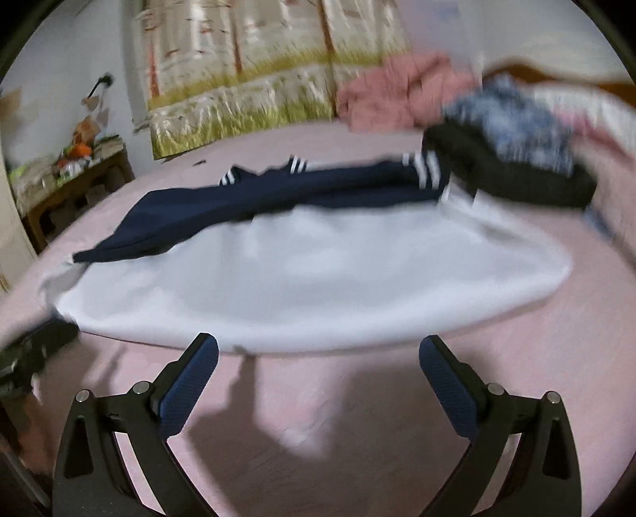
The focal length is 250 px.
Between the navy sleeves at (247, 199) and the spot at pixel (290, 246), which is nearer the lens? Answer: The spot at pixel (290, 246)
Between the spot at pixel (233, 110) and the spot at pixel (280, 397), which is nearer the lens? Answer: The spot at pixel (280, 397)
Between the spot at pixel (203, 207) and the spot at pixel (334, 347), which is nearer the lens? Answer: The spot at pixel (334, 347)
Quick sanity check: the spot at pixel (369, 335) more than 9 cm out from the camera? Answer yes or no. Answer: Yes
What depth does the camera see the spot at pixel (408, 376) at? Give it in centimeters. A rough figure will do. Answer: About 12 cm
